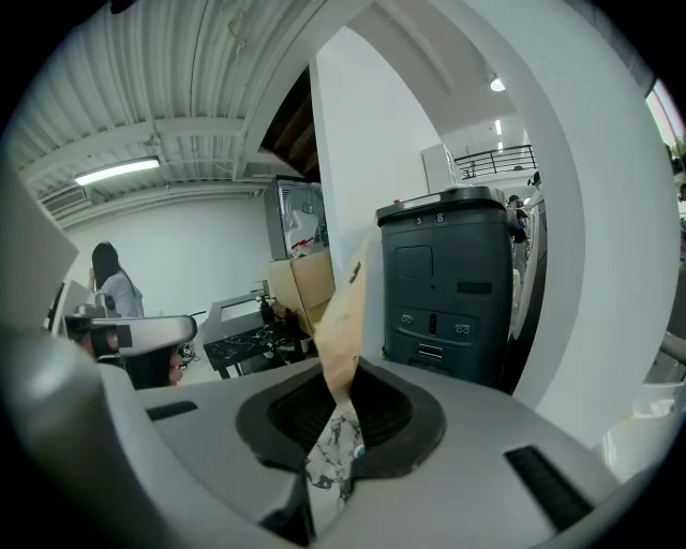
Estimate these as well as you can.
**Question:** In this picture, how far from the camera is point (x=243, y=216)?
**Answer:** 9.0 feet from the camera.

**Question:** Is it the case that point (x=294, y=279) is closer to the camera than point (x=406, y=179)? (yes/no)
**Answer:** Yes.

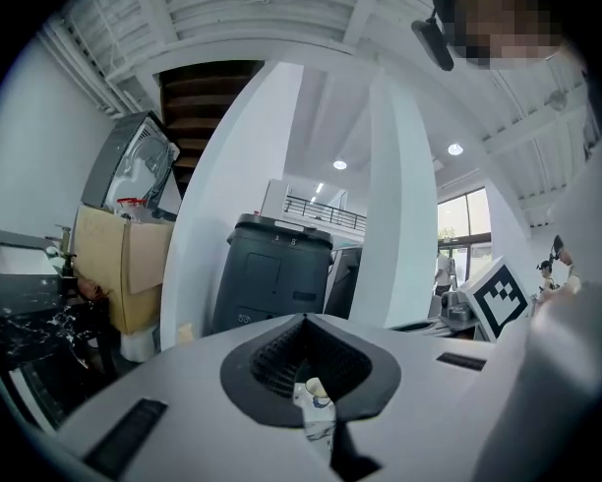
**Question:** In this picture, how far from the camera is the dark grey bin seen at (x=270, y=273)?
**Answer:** 2.2 feet from the camera.

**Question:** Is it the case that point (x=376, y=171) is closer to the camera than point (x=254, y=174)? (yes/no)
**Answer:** Yes.

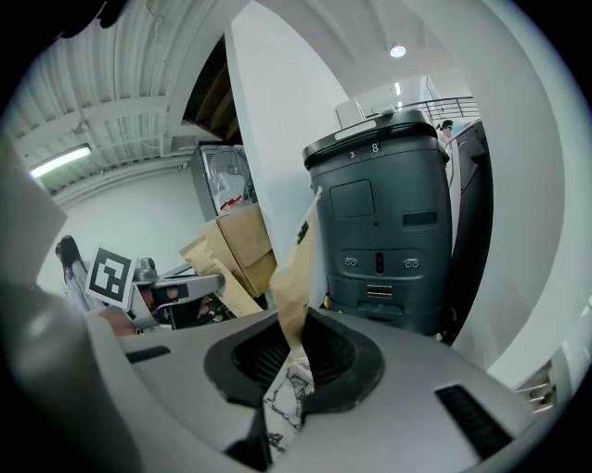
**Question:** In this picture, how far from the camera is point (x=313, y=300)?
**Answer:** 2.8 feet from the camera.

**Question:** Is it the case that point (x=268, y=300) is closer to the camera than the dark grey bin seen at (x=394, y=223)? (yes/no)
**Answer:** No.

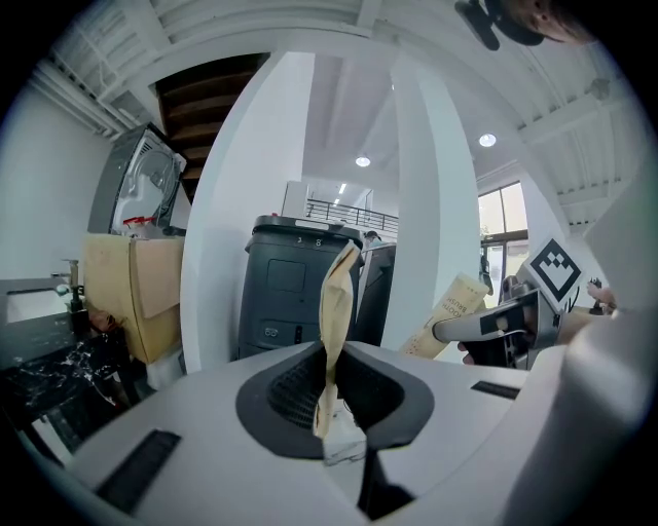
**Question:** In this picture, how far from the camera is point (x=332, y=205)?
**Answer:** 20.0 feet from the camera.

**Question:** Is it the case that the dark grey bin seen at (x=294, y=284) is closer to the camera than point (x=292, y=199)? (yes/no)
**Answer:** Yes.

